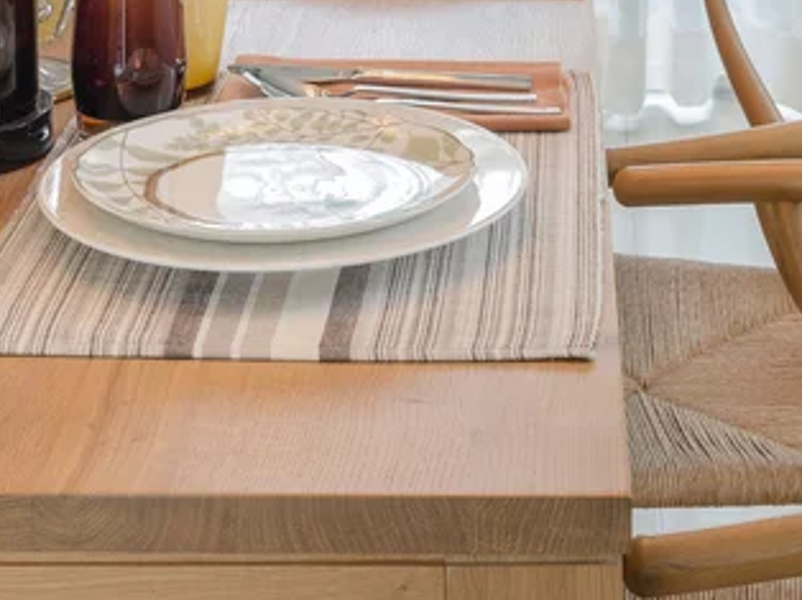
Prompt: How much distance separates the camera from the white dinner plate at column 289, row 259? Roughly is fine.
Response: About 6 ft.

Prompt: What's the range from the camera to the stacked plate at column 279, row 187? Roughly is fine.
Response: About 6 ft.

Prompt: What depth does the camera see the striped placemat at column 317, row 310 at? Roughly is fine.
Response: About 6 ft.

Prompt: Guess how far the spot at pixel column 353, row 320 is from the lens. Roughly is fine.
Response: About 6 ft.

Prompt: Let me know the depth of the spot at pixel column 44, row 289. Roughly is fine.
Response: About 6 ft.

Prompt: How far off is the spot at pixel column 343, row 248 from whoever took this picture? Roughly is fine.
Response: About 6 ft.

